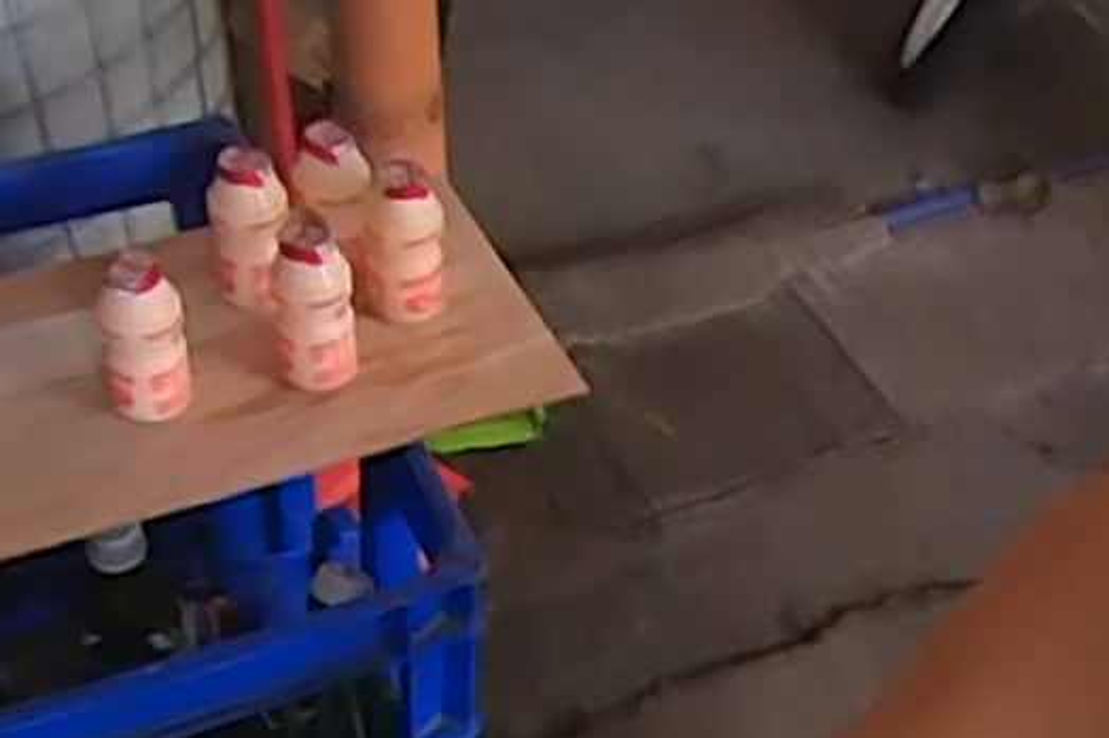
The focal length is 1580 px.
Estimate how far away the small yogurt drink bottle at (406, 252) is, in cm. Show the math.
Endpoints: (406, 162), (404, 324)
Actual size ≈ 8.3 cm
Size in pixels = √((406 − 404)² + (324 − 162)²) = 162 px
Depth = focal length × actual size ÷ size in pixels = 1580 × 8.3 ÷ 162 = 81.0 cm
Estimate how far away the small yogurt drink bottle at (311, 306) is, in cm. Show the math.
Endpoints: (305, 220), (318, 393)
Actual size ≈ 8.5 cm
Size in pixels = √((318 − 305)² + (393 − 220)²) = 173 px
Depth = focal length × actual size ÷ size in pixels = 1580 × 8.5 ÷ 173 = 77.6 cm
